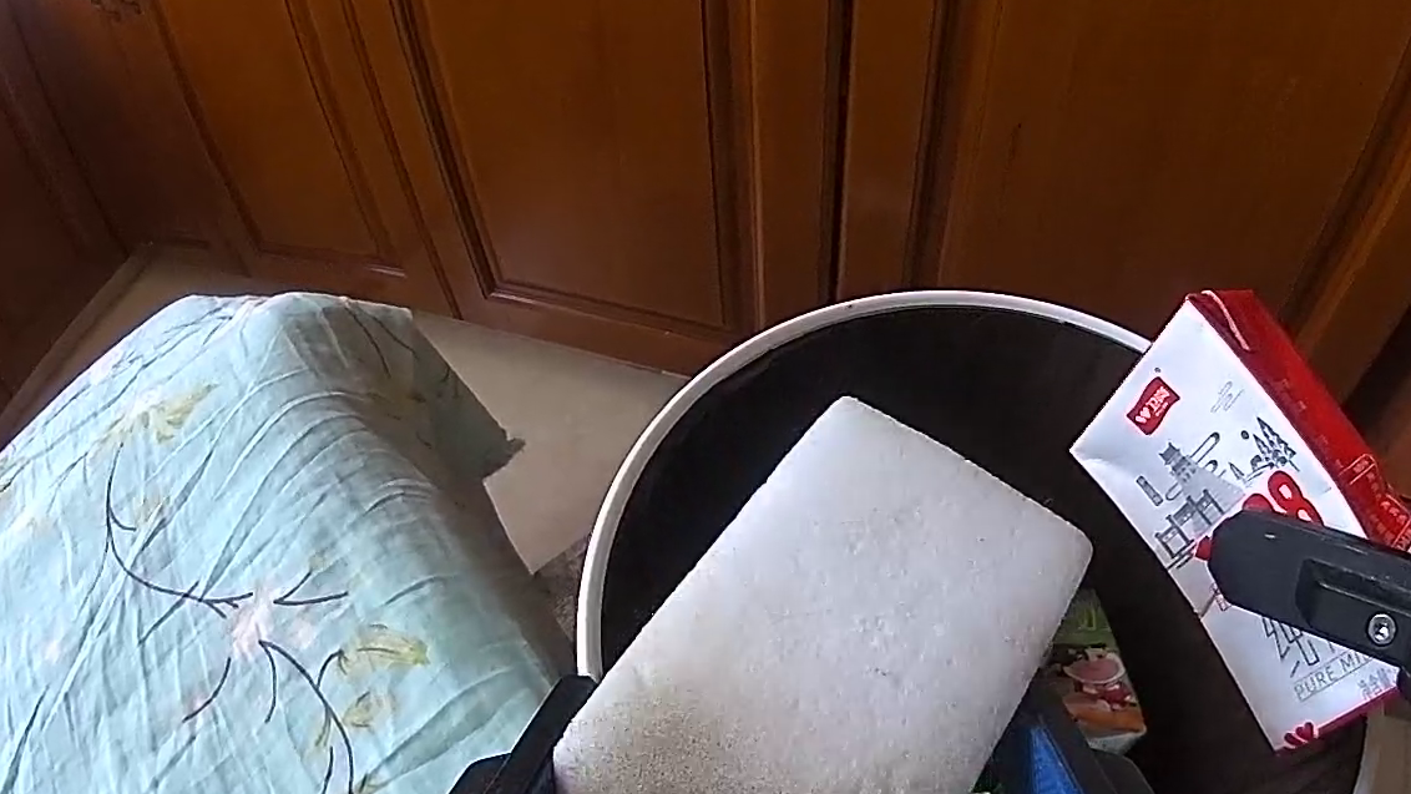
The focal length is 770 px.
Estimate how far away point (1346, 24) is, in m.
0.307
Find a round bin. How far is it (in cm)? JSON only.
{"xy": [994, 375], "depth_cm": 23.6}
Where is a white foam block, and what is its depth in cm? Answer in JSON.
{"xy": [785, 741], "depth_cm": 9.4}
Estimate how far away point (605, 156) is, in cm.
59.5
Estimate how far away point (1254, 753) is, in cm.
18.8
